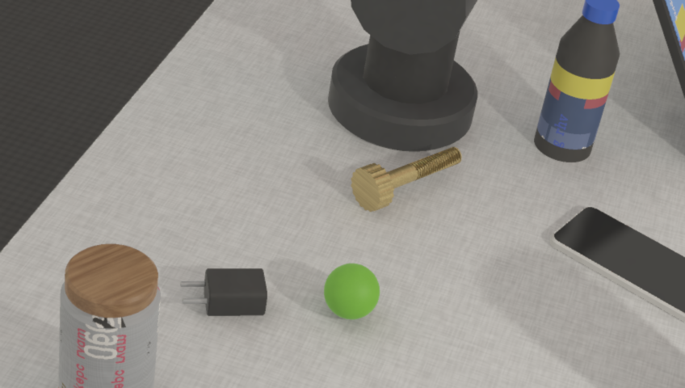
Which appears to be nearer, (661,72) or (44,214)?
(44,214)

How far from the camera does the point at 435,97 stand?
1.298 m

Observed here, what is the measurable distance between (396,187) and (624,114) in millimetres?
290

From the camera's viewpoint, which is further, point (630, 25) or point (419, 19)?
point (630, 25)

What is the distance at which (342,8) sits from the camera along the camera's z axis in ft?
4.843

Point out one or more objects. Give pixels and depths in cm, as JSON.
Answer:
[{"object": "bottle", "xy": [579, 84], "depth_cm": 126.2}, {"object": "charger", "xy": [231, 292], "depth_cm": 107.6}]

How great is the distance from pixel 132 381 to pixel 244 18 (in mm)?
558

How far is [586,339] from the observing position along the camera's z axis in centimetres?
112.5

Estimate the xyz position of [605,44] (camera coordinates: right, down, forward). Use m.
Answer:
(0.227, -0.129, 1.246)

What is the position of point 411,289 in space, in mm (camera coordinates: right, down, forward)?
(55, 76, 1144)

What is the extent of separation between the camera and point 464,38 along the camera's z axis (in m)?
1.462

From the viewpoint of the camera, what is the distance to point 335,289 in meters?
1.083

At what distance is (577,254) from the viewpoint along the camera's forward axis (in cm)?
119.6

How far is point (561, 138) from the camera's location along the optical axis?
1.298 m

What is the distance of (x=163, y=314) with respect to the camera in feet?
3.555

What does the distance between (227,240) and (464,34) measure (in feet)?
1.395

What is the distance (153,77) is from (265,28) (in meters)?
0.146
